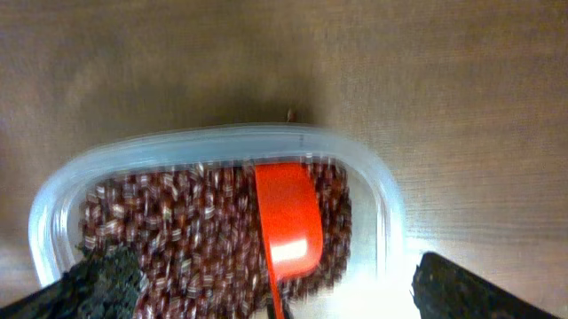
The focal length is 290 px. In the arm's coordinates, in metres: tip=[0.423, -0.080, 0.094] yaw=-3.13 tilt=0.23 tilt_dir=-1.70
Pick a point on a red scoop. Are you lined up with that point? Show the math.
Red scoop: pixel (288, 217)
Where the gripper would land: (279, 220)
Offset right in the picture ≈ 0.004 m
Offset up in the picture ≈ 0.000 m
Picture right, in the arm's axes = (cos(yaw), sin(yaw)) = (cos(-3.13), sin(-3.13)) = (-1.000, -0.012)
Picture up, in the arm's axes = (-sin(yaw), cos(yaw)) = (0.012, -1.000)
Move = offset right × picture right + offset up × picture up = 0.004 × (-1.000, -0.012) + 0.000 × (0.012, -1.000) = (-0.004, 0.000) m
New position = tip + move = (0.423, -0.080) + (-0.004, 0.000) = (0.419, -0.080) m
Distance to move = √((-0.004)² + 0.000²) = 0.004 m
Lined up (within 0.02 m)? 0.004 < 0.02, so yes
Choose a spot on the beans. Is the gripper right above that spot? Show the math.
Beans: pixel (177, 231)
Where the gripper would land: (279, 220)
Offset right in the picture ≈ -0.050 m
Offset up in the picture ≈ -0.011 m
Picture right, in the arm's axes = (cos(yaw), sin(yaw)) = (cos(-3.13), sin(-3.13)) = (-1.000, -0.012)
Picture up, in the arm's axes = (-sin(yaw), cos(yaw)) = (0.012, -1.000)
Move = offset right × picture right + offset up × picture up = -0.050 × (-1.000, -0.012) + (-0.011) × (0.012, -1.000) = (0.050, 0.012) m
New position = tip + move = (0.423, -0.080) + (0.050, 0.012) = (0.473, -0.068) m
Distance to move = √(0.050² + 0.012²) = 0.051 m
Lined up (within 0.02 m)? 0.051 ≥ 0.02, so no
